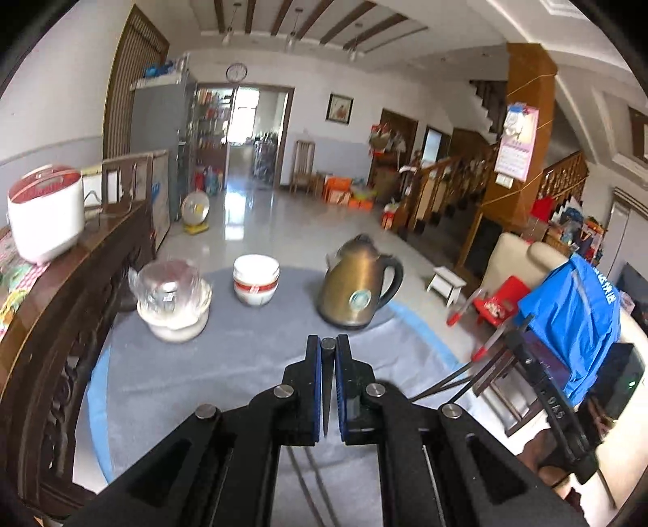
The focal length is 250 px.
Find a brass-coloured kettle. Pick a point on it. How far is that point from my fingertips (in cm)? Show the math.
Where the fingertips would meet: pixel (322, 343), depth: about 13.1 cm
Brass-coloured kettle: pixel (349, 299), depth: about 59.0 cm
Ahead = object depth - fingertip depth = 59.0 - 13.1 = 45.9 cm
Right of the fingertips: about 6.3 cm
Down from the fingertips: about 1.5 cm
Distance = sqrt(ahead^2 + right^2 + down^2) = sqrt(45.9^2 + 6.3^2 + 1.5^2) = 46.4 cm
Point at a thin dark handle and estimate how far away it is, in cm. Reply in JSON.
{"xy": [388, 260], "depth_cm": 61.7}
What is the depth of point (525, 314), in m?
1.062
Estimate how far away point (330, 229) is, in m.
3.060
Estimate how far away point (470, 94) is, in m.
3.335
